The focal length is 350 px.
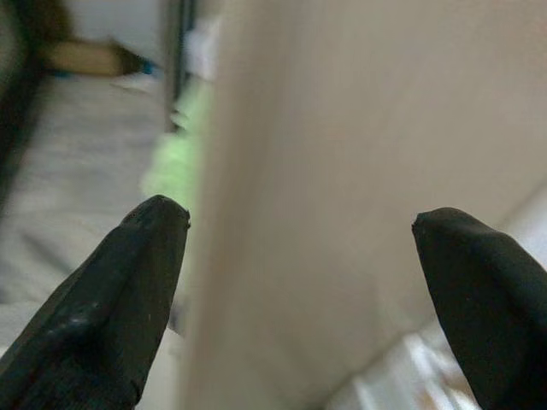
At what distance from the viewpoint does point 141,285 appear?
0.224 ft

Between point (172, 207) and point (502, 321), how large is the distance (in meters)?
0.08

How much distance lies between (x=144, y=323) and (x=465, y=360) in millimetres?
71

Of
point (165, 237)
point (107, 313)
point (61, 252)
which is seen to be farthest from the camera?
point (61, 252)

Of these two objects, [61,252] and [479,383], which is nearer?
[479,383]

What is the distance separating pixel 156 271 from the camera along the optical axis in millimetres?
76

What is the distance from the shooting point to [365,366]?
47.0 cm

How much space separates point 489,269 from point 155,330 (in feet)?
0.23

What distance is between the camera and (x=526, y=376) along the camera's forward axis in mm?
61

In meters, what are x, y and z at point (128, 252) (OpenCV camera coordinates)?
(-0.028, 0.009, 0.067)

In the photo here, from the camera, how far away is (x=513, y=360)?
0.06 meters

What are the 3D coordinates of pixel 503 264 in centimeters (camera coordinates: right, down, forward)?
(4.4, 1.2, 6.7)

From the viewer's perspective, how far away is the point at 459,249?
79mm

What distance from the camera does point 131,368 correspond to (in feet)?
0.22

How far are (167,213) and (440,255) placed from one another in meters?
0.07

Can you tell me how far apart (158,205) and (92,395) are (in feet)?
0.14

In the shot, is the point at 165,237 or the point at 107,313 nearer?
the point at 107,313

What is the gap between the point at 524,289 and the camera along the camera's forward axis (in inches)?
2.43

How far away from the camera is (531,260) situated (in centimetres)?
6.9

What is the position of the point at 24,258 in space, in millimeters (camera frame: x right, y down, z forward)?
(-617, 136, 872)

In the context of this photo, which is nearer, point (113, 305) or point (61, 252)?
point (113, 305)

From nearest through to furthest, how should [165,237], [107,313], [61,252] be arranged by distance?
[107,313] < [165,237] < [61,252]

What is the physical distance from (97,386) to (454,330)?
0.250 ft
